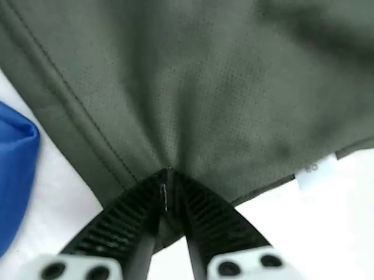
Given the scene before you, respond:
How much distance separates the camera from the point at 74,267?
7.1 centimetres

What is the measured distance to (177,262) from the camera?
0.139m

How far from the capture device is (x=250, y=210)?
12.9cm

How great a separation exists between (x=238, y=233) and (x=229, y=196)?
0.038m

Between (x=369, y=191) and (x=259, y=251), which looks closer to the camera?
(x=259, y=251)

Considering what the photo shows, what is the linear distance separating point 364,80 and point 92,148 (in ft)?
0.401

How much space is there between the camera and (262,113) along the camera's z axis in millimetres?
115

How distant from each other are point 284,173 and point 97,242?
0.270 feet

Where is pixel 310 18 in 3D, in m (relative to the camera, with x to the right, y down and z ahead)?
(0.049, -0.049, 0.106)

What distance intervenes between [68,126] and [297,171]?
4.16 inches

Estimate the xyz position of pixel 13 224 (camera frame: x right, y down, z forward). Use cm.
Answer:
(-8.2, 4.0, 12.4)

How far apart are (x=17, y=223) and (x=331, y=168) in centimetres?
14.8

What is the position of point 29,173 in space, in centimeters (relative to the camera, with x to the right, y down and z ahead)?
(-7.0, 1.5, 11.8)

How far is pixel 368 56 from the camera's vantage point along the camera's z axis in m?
0.109

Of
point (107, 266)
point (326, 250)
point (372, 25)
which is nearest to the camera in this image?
point (107, 266)

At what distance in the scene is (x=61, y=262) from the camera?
0.073m

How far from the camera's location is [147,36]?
4.32 inches

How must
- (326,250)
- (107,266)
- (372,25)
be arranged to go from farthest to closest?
(326,250) > (372,25) > (107,266)

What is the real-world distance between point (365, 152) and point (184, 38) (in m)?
0.093

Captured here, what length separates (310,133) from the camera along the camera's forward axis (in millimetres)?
116

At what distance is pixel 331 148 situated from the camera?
0.379ft

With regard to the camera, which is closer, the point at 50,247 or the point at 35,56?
the point at 35,56

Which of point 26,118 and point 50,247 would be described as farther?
point 50,247
